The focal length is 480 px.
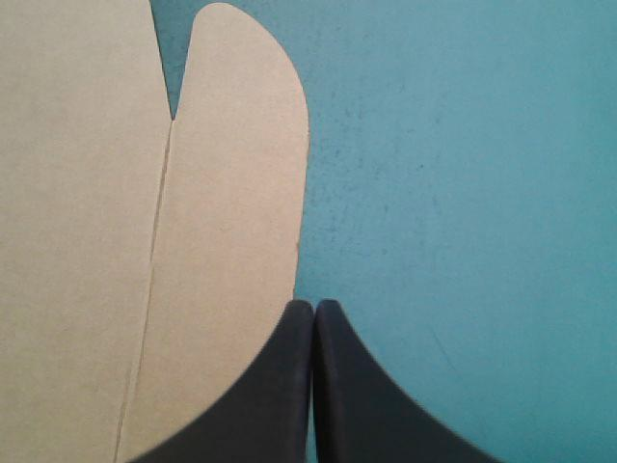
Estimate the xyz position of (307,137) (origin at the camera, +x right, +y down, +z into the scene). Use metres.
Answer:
(0.000, -0.054, 0.359)

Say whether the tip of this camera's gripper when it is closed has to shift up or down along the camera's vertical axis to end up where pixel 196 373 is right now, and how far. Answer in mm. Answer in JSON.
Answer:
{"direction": "down", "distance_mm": 79}

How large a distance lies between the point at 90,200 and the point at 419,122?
0.818 feet

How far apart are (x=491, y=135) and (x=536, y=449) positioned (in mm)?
230

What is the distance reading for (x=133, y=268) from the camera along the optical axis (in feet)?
1.089

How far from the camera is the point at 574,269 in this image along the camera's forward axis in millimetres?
362

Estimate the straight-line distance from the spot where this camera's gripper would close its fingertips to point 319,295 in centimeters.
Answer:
22.0

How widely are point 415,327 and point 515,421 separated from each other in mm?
95

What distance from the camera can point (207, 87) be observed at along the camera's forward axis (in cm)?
35.8

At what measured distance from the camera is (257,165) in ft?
1.154

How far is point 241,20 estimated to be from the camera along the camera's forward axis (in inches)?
14.56

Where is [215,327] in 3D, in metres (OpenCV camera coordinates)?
(-0.063, 0.082, 0.330)

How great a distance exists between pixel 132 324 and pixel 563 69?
15.09 inches

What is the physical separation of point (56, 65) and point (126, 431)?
0.856ft

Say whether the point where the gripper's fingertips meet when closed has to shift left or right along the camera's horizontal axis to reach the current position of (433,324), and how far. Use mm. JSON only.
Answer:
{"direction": "right", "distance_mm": 89}

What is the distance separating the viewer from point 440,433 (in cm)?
6.7

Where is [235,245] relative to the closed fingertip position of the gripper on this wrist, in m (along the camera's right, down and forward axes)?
(-0.053, -0.006, 0.218)

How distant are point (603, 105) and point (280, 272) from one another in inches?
11.54

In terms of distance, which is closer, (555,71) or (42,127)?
(42,127)

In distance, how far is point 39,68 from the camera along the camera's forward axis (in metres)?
0.349

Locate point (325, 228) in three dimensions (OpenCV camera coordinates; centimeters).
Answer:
(1.3, 1.4, 34.9)

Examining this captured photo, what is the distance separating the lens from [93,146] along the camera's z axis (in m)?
0.344

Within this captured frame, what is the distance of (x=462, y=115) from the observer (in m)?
0.374

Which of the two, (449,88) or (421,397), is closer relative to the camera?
(421,397)
